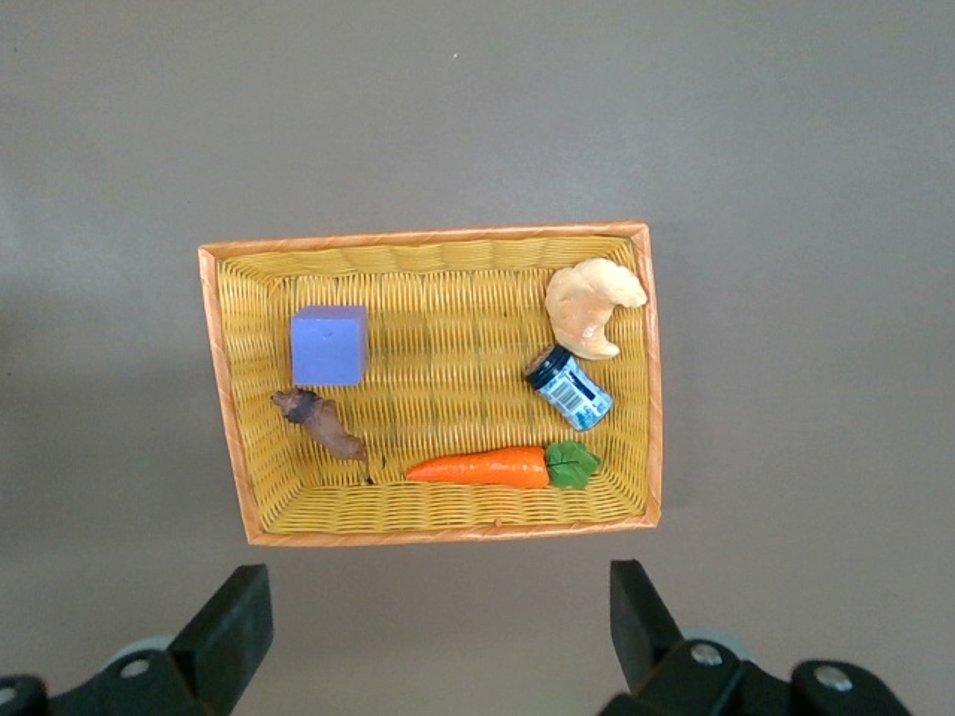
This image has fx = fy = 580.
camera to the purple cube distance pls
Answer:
Estimated at 507 millimetres.
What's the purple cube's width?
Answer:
66 millimetres wide.
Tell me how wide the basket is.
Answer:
Best guess: 392 millimetres.
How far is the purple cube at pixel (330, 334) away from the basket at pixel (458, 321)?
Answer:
I'd say 127 millimetres.
